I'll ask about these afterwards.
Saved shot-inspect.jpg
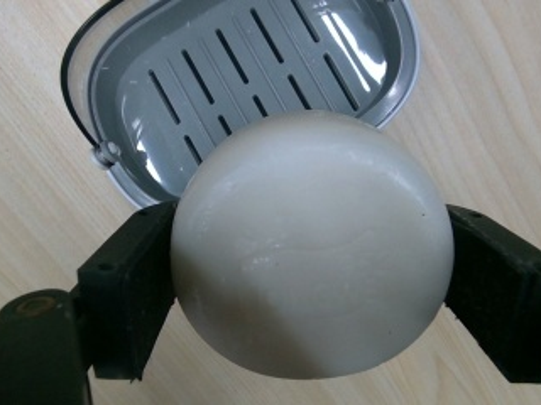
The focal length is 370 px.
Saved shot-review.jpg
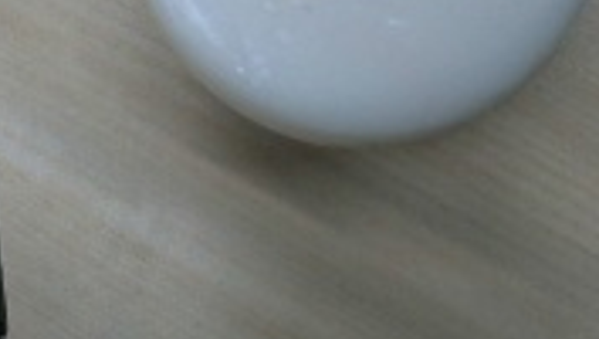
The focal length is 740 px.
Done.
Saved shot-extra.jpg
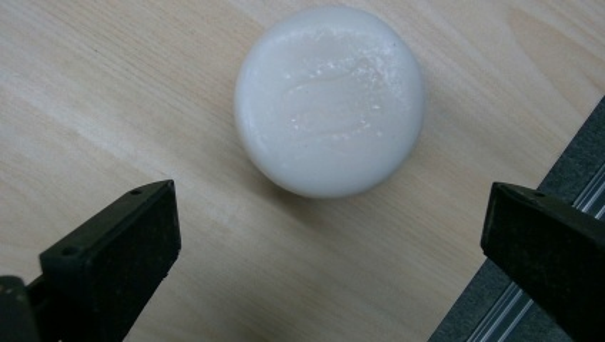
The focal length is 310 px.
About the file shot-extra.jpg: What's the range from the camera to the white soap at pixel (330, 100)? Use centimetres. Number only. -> 10.0
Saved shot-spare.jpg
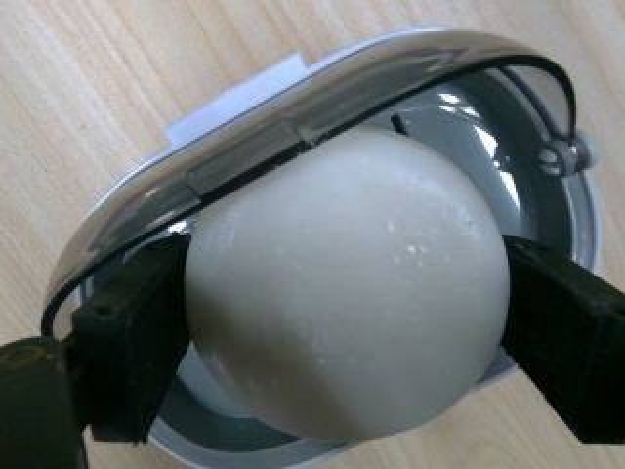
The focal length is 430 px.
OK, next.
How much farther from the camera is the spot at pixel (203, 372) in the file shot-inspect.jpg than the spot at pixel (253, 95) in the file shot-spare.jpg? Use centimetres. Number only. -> 9.3
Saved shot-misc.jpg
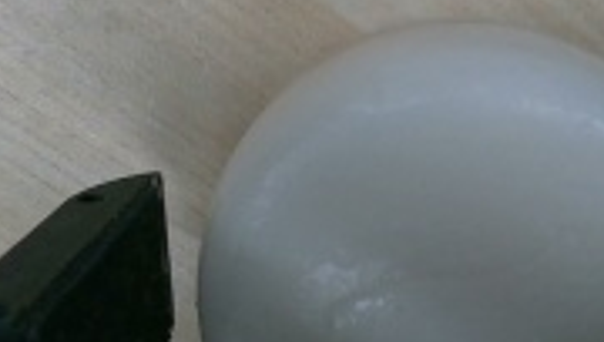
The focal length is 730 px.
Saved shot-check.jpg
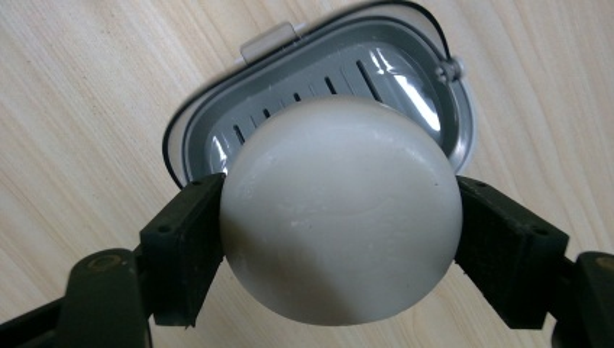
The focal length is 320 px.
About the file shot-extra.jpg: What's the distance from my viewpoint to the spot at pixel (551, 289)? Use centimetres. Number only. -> 6.7
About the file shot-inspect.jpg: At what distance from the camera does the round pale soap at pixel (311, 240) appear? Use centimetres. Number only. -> 7.5
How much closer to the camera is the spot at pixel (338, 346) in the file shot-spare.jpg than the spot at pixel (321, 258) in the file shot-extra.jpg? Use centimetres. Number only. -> 7.1
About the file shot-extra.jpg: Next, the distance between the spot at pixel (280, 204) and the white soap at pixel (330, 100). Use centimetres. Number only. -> 6.2
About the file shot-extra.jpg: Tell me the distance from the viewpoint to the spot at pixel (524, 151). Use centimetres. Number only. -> 14.4
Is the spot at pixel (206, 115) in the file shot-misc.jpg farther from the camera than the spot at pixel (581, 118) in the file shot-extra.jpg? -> No
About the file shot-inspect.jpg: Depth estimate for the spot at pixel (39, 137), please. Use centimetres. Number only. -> 18.5
